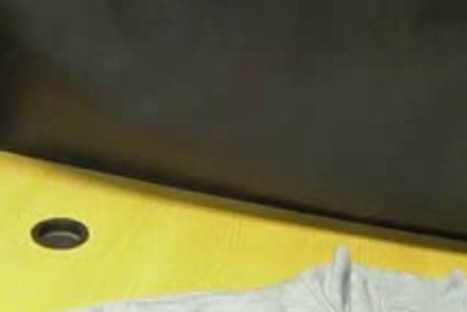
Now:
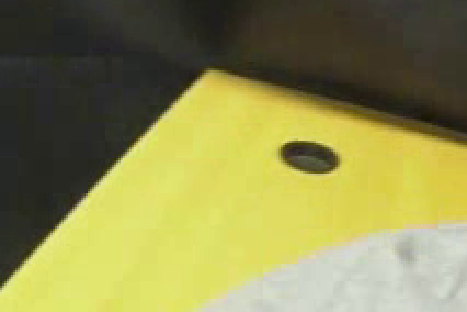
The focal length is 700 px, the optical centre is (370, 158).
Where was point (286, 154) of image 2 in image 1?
[38, 232]
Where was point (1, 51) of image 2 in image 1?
out of view
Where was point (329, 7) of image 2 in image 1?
[76, 86]
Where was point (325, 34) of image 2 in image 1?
[77, 111]
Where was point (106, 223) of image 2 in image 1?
out of view
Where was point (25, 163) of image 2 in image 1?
out of view
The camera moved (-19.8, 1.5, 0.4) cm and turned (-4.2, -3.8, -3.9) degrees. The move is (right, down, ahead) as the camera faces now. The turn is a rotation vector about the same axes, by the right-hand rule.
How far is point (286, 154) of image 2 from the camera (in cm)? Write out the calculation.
In image 1: (38, 232)
Lens distortion: too large to triangulate
Depth ≈ 60.6 cm
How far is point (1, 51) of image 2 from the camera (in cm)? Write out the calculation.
In image 1: out of view, so can't triangulate
Depth ≈ 58.3 cm
